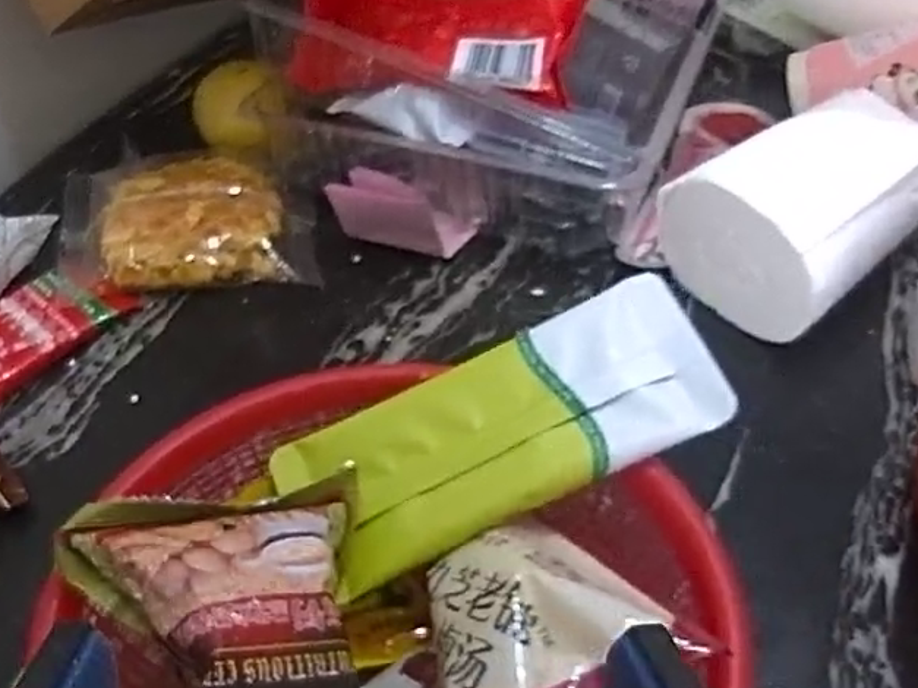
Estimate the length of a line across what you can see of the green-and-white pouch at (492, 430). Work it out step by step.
Physical size ~ 4.8 cm
Edges: (459, 361), (532, 512)
Size in pixels = sqrt((532 - 459)**2 + (512 - 361)**2) = 168 px
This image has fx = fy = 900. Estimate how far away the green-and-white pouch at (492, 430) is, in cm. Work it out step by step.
Depth = focal length * physical size / size in pixels = 900 * 4.8 / 168 = 25.7 cm
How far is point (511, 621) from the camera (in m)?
0.196
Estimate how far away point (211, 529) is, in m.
0.214
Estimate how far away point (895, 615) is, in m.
0.252
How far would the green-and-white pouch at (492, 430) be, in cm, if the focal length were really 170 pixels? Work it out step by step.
Depth = focal length * physical size / size in pixels = 170 * 4.8 / 168 = 4.9 cm
